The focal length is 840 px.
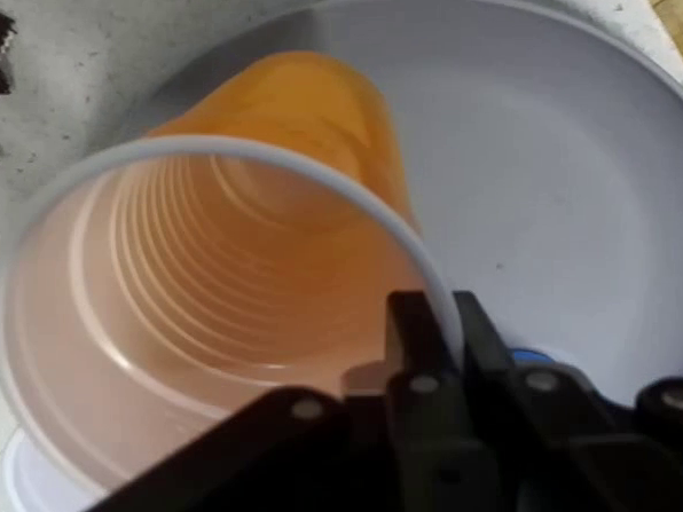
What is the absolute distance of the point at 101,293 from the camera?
0.630 feet

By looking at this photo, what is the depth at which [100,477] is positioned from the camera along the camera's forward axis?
0.181 m

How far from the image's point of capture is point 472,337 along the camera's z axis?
15.0cm

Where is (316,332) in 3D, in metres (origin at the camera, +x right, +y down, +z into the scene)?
(-0.007, 0.020, 0.215)

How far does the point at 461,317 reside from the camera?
15.6cm

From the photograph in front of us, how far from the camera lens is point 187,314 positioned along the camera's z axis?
8.20 inches

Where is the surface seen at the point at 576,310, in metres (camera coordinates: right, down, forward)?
(0.097, 0.023, 0.354)

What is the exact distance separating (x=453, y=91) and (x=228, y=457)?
0.214 metres

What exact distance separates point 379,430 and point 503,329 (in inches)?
9.55

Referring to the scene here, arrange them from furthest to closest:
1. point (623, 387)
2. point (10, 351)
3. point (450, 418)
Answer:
point (623, 387) → point (10, 351) → point (450, 418)

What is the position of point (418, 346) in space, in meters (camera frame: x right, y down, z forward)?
(0.013, 0.015, 0.140)

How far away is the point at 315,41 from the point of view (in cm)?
27.9

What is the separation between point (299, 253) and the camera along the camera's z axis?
23.0cm

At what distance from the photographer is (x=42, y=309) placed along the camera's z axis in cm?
17.7

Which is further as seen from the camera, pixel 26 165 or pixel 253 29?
pixel 26 165

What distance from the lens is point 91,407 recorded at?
0.186 m

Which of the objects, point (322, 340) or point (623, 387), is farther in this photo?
point (623, 387)

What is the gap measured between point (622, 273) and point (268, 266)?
0.176 meters

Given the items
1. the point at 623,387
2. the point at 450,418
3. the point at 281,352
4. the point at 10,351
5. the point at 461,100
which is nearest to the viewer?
the point at 450,418

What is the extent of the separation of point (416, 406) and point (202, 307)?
0.340 ft

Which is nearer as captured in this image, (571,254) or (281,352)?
(281,352)

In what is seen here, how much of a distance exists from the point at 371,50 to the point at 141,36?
81mm

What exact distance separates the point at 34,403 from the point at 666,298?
261 mm
